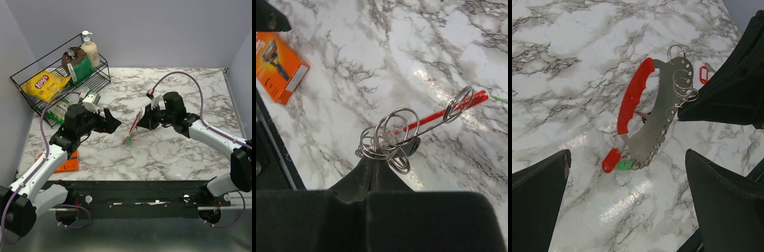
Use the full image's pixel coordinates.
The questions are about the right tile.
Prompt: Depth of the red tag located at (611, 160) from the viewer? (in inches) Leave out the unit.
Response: 12.9

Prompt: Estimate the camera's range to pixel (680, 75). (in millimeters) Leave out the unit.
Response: 226

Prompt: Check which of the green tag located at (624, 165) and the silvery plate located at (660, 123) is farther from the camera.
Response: green tag

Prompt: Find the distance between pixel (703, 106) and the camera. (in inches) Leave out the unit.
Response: 8.9

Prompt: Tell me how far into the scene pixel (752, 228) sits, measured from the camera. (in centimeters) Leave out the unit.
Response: 6.5

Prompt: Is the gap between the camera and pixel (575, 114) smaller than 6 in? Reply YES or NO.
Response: NO

